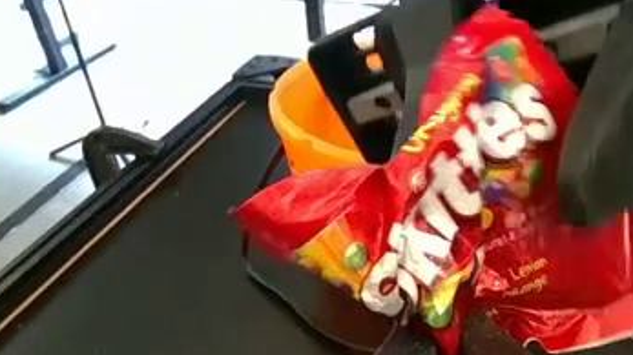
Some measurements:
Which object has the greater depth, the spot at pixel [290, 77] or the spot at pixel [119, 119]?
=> The spot at pixel [119, 119].
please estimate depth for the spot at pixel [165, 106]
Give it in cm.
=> 264.9 cm.
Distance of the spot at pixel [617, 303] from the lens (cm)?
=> 11.1 cm.
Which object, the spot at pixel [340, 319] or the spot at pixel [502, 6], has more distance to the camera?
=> The spot at pixel [340, 319].
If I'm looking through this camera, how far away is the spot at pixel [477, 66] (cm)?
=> 11.1 cm.
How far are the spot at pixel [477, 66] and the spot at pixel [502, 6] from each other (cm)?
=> 7.1 cm.
